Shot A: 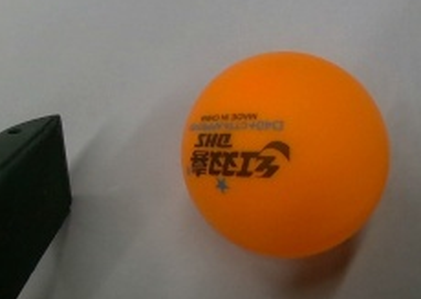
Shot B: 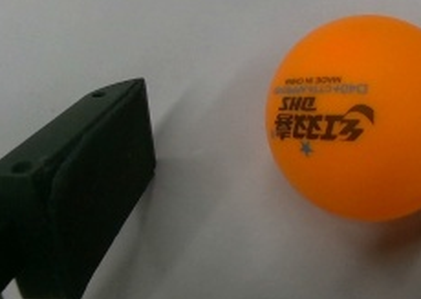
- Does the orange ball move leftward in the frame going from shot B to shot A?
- Yes.
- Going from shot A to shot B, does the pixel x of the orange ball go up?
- Yes.
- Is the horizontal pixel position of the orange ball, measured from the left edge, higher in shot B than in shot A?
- Yes.
